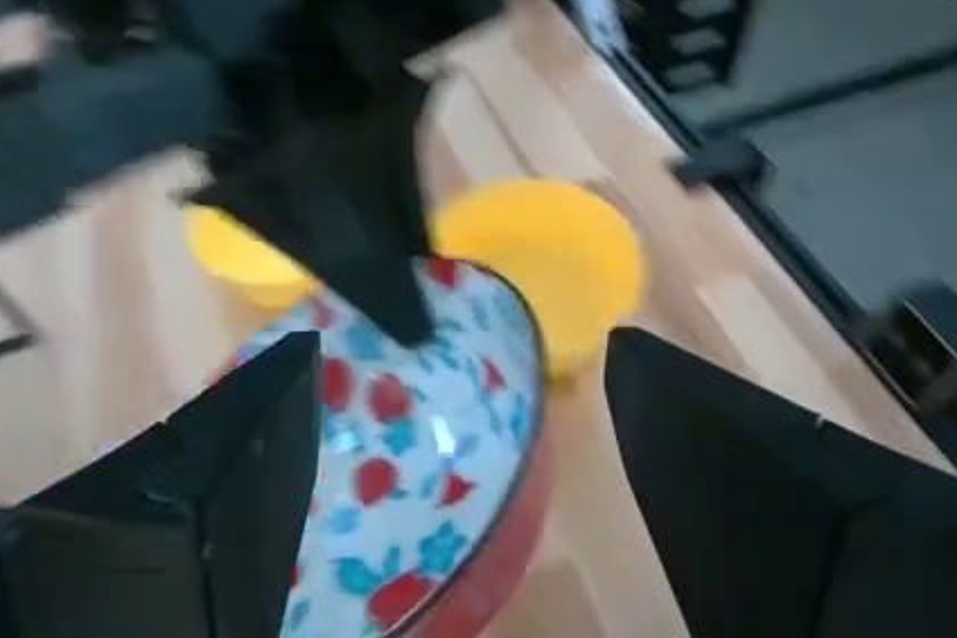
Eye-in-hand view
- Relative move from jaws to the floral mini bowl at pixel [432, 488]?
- Left 0.3cm, down 8.0cm and forward 7.2cm
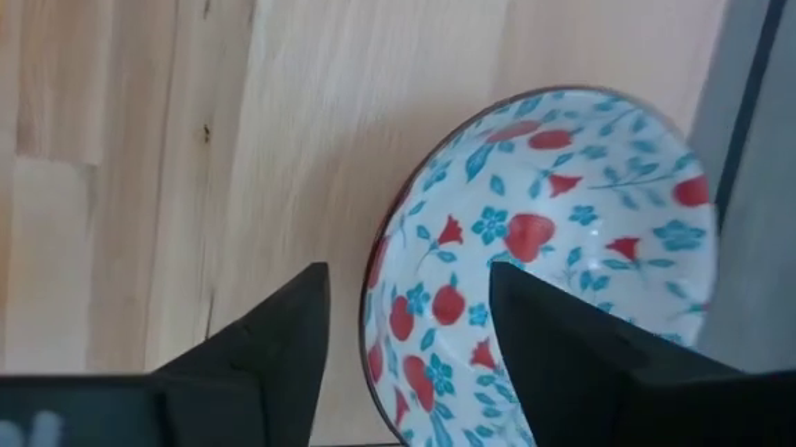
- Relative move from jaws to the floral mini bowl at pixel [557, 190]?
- Right 5.9cm, up 0.2cm and forward 5.7cm
